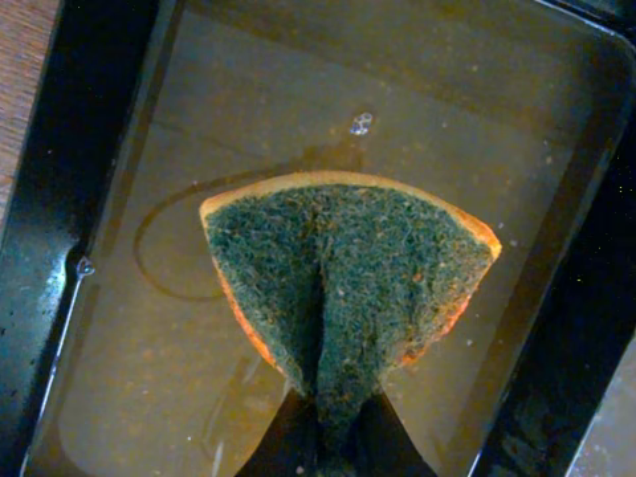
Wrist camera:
* **measured depth of the small tray at pixel [114, 396] (centimeters):** 17.4
* **the green-and-orange sponge at pixel [346, 286] distance to camera (centimeters):** 7.9
* **measured depth of the spot at [69, 131] (centimeters):** 13.4
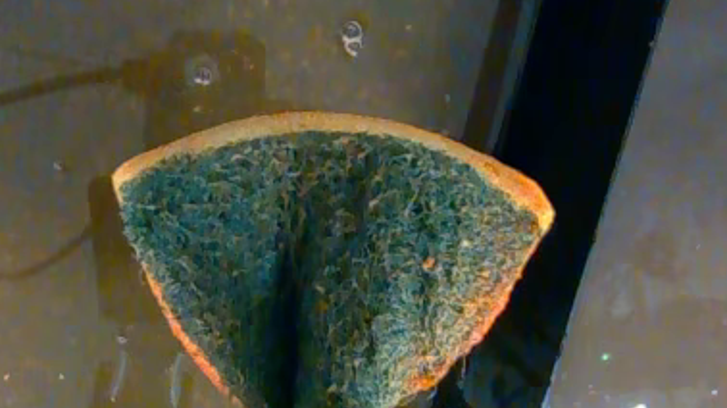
* **measured depth of the folded sponge at pixel [327, 280] (centimeters):** 7.9
* **the spot at [293, 203] distance to camera (centimeters):** 8.0
* **measured depth of the spot at [608, 8] (centimeters):** 14.2
